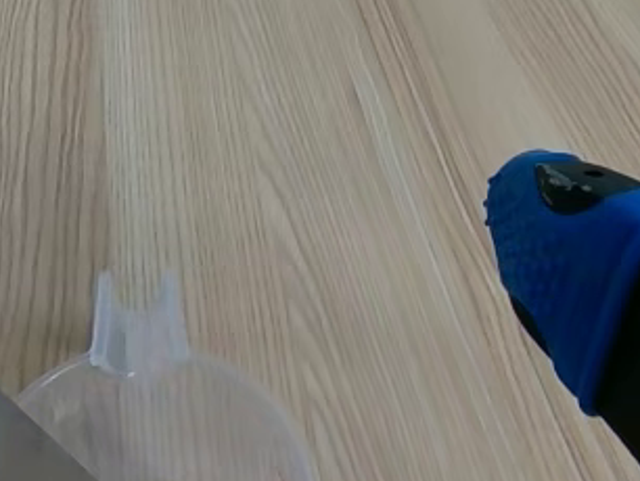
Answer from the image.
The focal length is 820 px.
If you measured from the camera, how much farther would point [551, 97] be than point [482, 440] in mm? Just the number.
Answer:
136
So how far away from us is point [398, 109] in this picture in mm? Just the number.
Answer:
459
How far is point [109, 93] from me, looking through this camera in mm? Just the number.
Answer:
430
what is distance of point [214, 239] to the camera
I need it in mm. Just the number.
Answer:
385
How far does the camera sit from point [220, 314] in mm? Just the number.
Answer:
361
